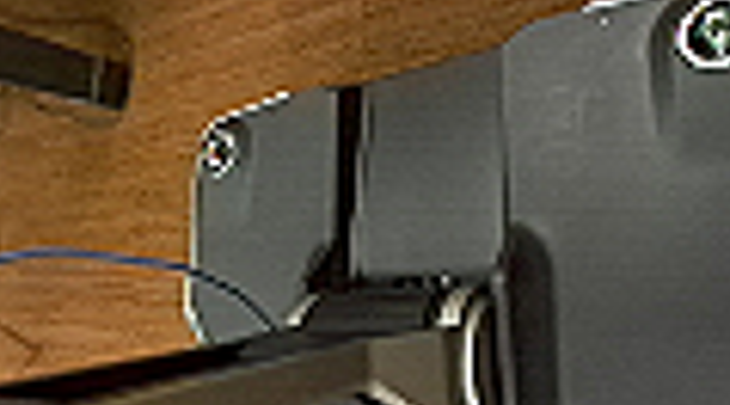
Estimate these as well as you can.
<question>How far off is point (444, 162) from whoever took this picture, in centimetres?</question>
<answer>Approx. 57.2cm.</answer>
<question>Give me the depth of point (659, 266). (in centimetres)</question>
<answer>Approx. 40.6cm.</answer>
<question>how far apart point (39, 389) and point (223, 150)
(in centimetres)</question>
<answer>Approx. 48.6cm.</answer>
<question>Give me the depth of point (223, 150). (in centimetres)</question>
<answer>Approx. 69.5cm.</answer>
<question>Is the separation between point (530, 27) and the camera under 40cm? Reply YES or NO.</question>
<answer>NO.</answer>
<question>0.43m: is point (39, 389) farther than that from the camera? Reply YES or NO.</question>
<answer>NO.</answer>
